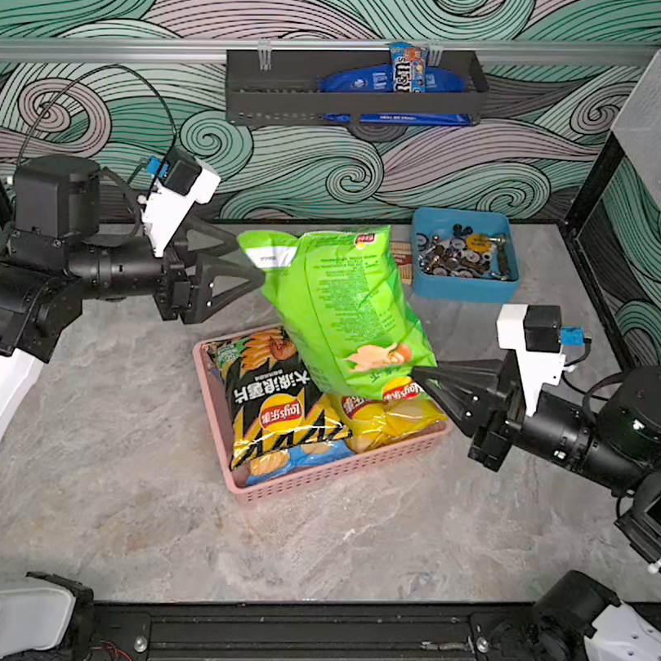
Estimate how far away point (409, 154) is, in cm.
116.4
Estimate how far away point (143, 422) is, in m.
0.95
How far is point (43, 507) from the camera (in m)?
0.86
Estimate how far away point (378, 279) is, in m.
0.51
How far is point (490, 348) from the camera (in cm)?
104.4
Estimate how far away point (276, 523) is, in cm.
85.2
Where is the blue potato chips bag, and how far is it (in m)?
(305, 458), 0.860 m
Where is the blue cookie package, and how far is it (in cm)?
(366, 79), 94.7 cm
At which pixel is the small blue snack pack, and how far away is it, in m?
(408, 62), 0.925 m
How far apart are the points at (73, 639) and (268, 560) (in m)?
0.27
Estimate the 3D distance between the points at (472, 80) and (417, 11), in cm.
14.1
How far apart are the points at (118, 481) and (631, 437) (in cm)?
68.7
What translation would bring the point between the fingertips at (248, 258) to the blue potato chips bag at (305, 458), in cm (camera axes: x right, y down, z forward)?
7.5, 28.5, 25.2
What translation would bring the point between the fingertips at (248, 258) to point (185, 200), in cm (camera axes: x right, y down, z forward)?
-5.4, -5.0, -8.1
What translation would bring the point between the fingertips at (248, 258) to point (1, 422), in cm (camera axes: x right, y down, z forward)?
-17.9, 12.5, -16.7
